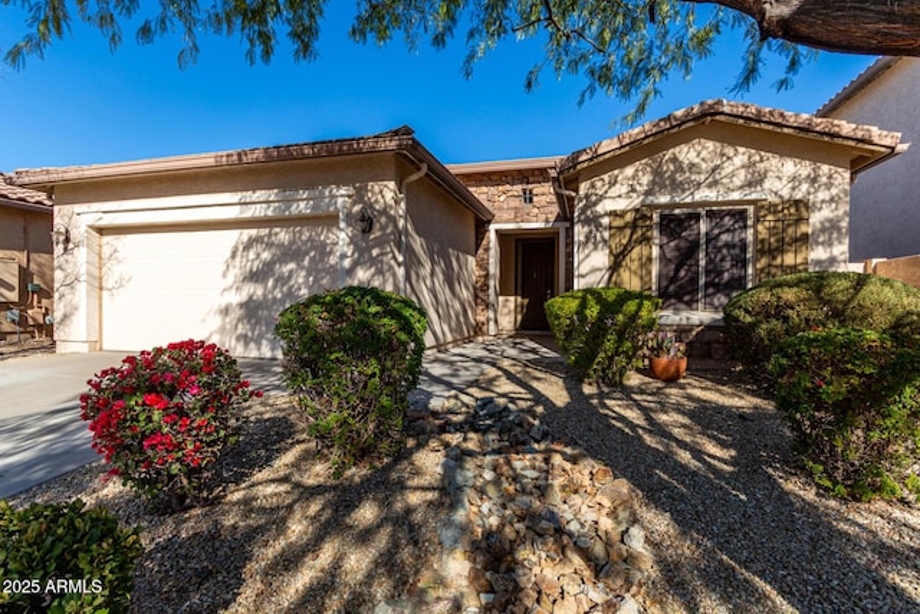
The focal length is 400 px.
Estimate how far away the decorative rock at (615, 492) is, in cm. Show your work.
Edges: (597, 493), (632, 493)
Physical span: about 23.9 cm
Span in pixels = 632 - 597 = 35 px
Distance from the camera = focal length * physical span / span in pixels = 400 * 23.9 / 35 = 273.1 cm
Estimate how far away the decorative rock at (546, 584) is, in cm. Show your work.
Edges: (535, 580), (560, 589)
Physical span: about 14.0 cm
Span in pixels = sqrt((560 - 535)^2 + (589 - 580)^2) = 27 px
Distance from the camera = focal length * physical span / span in pixels = 400 * 14.0 / 27 = 207.4 cm
